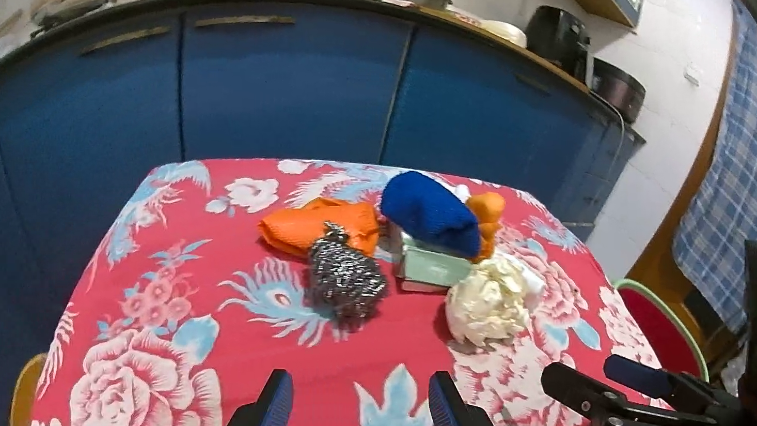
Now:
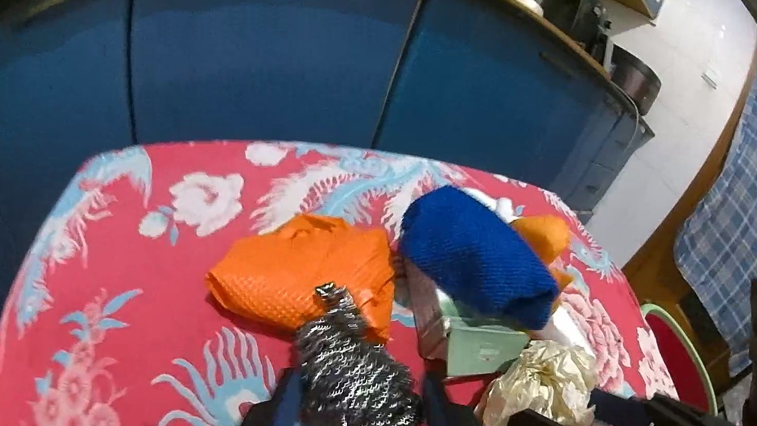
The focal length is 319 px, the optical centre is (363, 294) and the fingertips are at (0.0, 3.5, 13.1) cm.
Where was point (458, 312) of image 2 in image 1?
[415, 244]
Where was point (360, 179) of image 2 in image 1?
[360, 182]
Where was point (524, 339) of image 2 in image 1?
[466, 264]
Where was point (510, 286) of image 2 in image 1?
[442, 219]
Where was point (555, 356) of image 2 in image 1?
[495, 263]
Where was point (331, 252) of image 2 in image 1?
[336, 212]
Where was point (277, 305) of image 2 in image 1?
[302, 236]
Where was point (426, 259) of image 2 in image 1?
[393, 211]
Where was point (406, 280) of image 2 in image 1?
[389, 237]
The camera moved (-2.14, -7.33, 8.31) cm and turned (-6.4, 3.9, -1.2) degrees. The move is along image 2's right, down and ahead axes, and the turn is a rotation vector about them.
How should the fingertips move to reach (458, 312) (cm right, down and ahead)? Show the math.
Match in image 1: (415, 244)
Lens distortion: small
Corrected for the turn = (415, 244) rotated by (6.4, -3.9, 1.2) degrees = (395, 208)
Shift in y = 208 − 312 = -104 px
Pixels from centre = 208 − 294 = -86 px
Depth = (focal length × move down − pixels from centre × move ahead) / shift = (319 × (-7.33) − (-86) × 8.31) / (-104) = (-2338.27 − (-714.66)) / (-104) = -1623.61 / (-104) = 15.6 cm
Right of the camera ≈ 4.8 cm
Down from the camera ≈ 0.9 cm
From the fingertips = (right, down, depth) − fingertips = (4.8, 0.9, 15.6) − (0.0, 3.5, 13.1) = (4.8, -2.6, 2.5) cm
Between the fingers? no
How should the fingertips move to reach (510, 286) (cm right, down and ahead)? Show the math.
Match in image 1: (442, 219)
Lens distortion: small
Corrected for the turn = (442, 219) rotated by (6.4, -3.9, 1.2) degrees = (423, 183)
Shift in y = 183 − 286 = -103 px
Pixels from centre = 183 − 294 = -111 px
Depth = (focal length × move down − pixels from centre × move ahead) / shift = (319 × (-7.33) − (-111) × 8.31) / (-103) = (-2338.27 − (-922.41)) / (-103) = -1415.86 / (-103) = 13.7 cm
Right of the camera ≈ 6.8 cm
Down from the camera ≈ -0.4 cm
From the fingertips = (right, down, depth) − fingertips = (6.8, -0.4, 13.7) − (0.0, 3.5, 13.1) = (6.8, -3.9, 0.6) cm
Between the fingers? no
